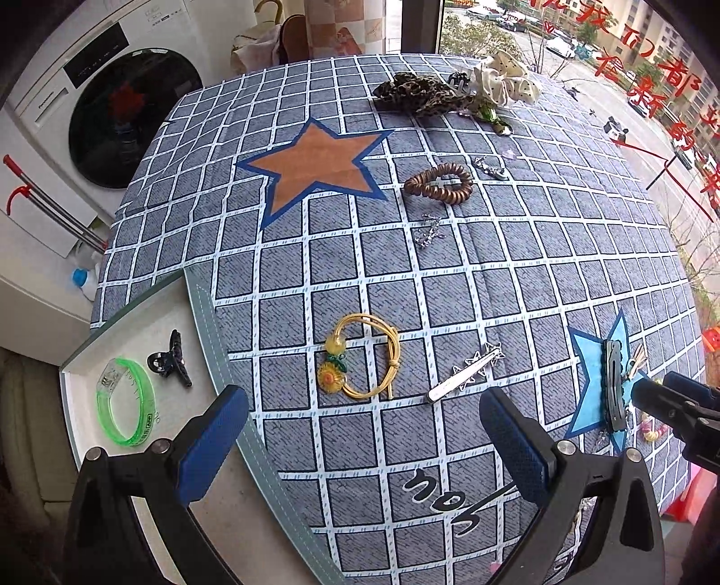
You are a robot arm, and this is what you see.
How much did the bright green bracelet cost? Can't tell from the photo.
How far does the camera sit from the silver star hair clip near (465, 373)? 169 millimeters
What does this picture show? A robot's gripper fingers reach over a table with a checked cloth, where hair accessories, star shapes and a tray are laid out near a washing machine and a window.
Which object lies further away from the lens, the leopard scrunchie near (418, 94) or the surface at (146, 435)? The leopard scrunchie near (418, 94)
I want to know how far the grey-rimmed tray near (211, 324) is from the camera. 177 millimeters
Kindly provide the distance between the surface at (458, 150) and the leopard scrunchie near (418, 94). 80 millimeters
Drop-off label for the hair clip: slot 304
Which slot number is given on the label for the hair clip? The label gives slot 304.
